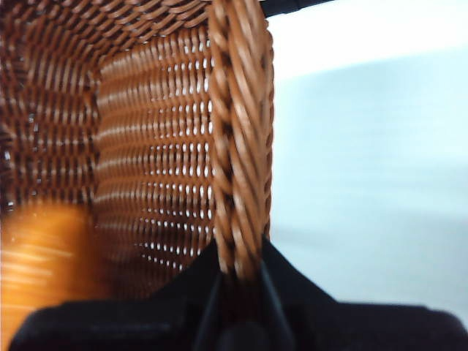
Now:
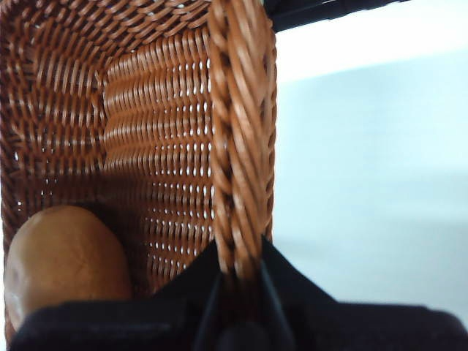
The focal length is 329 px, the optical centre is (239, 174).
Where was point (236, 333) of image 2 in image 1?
on the gripper
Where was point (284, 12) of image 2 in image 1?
out of view
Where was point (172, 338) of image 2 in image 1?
on the gripper
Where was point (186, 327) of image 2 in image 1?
on the gripper
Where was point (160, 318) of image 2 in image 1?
on the gripper
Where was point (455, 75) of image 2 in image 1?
out of view
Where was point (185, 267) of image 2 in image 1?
on the gripper
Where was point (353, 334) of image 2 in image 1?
on the gripper
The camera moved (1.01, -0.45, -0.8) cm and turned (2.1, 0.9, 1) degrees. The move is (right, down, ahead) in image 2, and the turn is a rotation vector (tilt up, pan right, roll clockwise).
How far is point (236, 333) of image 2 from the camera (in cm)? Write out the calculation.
In image 1: it moves with the camera, so can't triangulate
Depth by eye ≈ 8.0 cm
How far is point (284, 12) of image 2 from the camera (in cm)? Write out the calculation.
In image 1: out of view, so can't triangulate
Depth by eye ≈ 43.6 cm
